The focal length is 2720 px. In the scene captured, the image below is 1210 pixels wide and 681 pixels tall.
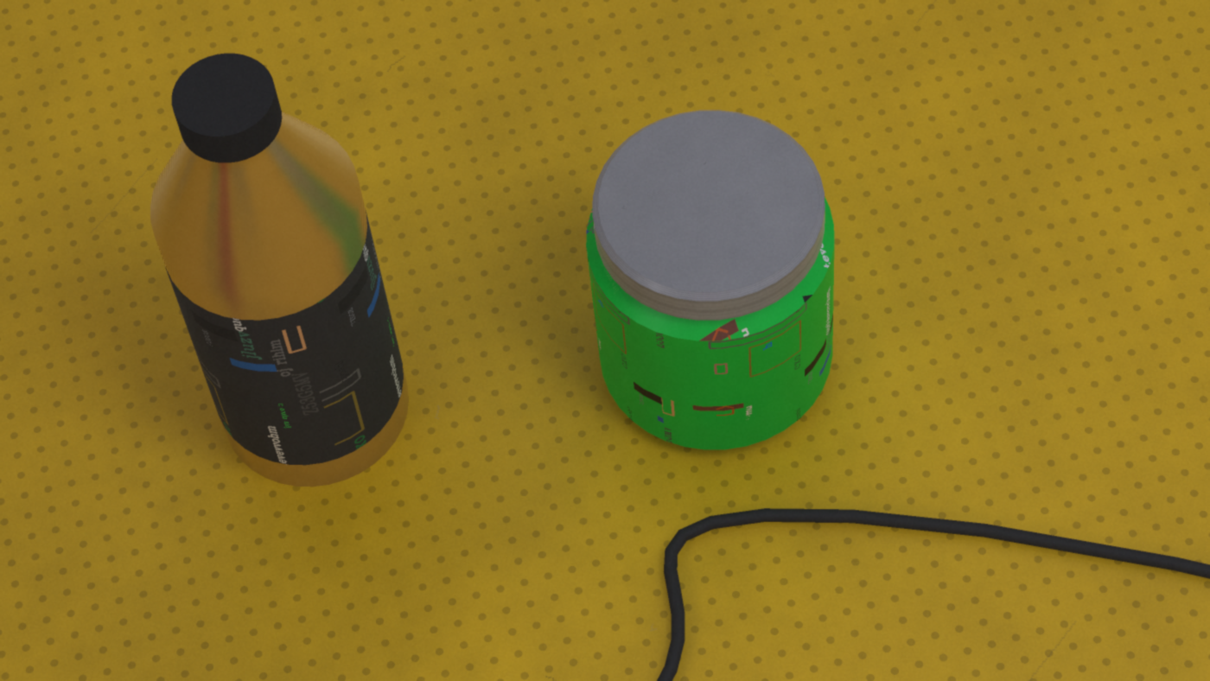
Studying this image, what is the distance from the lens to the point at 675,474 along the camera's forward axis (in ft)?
2.985

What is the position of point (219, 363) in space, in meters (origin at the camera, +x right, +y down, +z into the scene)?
(-0.122, 0.007, 0.859)

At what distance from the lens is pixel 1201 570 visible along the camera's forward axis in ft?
2.868

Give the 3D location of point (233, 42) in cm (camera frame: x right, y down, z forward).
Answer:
(-13.9, -11.1, 101.9)

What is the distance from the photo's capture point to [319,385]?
864mm

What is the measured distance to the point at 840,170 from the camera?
0.971 meters

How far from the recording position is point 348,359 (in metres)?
0.863

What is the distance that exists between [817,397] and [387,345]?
5.73 inches

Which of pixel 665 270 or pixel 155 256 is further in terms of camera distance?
pixel 155 256

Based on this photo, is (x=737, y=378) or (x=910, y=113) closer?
(x=737, y=378)

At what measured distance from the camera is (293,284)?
81.6cm

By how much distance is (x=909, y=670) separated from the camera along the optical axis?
867 mm

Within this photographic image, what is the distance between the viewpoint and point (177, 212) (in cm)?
81.0

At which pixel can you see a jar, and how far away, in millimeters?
(712, 279), 837 millimeters

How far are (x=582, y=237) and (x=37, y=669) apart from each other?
24.0 centimetres

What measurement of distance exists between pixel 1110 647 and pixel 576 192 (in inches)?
9.90

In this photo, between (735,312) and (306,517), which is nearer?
(735,312)

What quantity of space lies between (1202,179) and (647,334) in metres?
0.229
